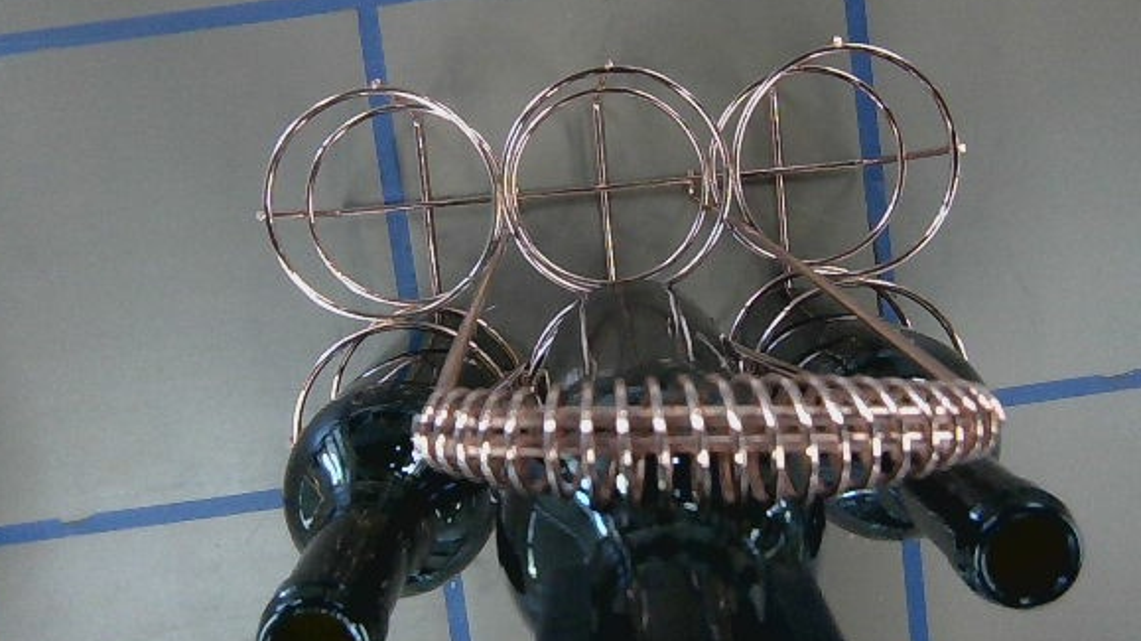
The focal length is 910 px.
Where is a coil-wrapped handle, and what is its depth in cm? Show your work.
Pixel: (714, 415)
Opposite edges: (414, 443), (999, 434)
Span in pixels = √((999 − 414)² + (443 − 434)²) = 585 px
Physical span ≈ 9.3 cm
Depth = focal length × physical span ÷ span in pixels = 910 × 9.3 ÷ 585 = 14.5 cm
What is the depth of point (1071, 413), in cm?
47.0
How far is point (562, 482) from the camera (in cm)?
13.8
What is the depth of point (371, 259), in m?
0.449
